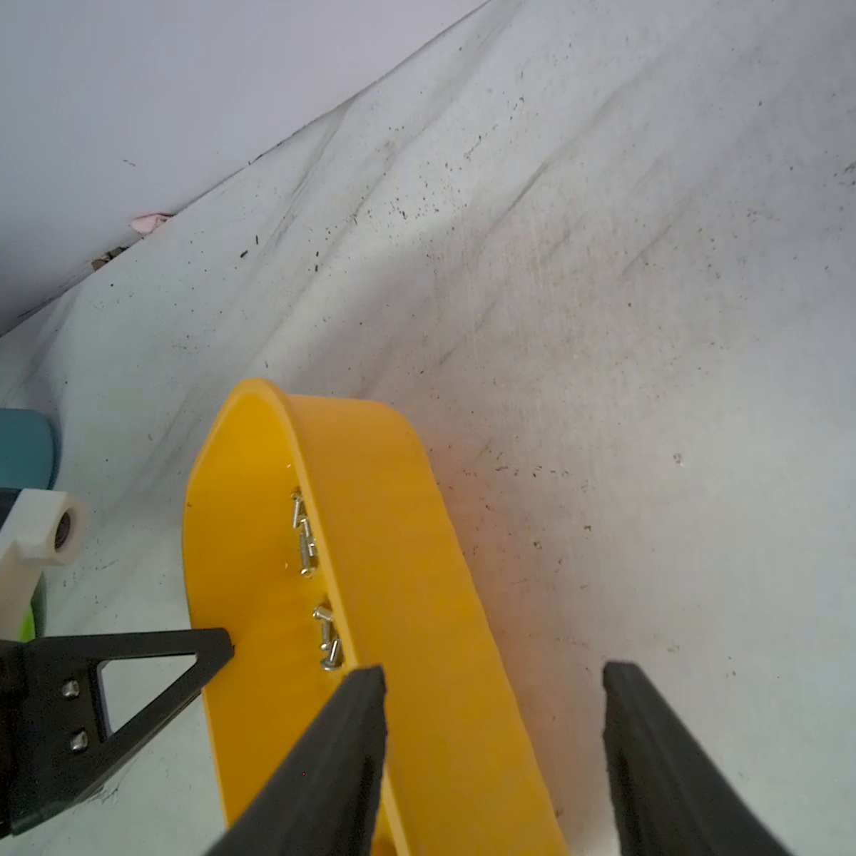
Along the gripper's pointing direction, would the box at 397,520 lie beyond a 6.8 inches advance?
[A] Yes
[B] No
B
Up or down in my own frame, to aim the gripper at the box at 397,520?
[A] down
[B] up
A
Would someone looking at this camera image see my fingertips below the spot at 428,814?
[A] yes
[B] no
B
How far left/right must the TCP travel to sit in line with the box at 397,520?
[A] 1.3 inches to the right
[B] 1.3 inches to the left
B
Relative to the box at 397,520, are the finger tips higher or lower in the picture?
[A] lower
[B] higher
A
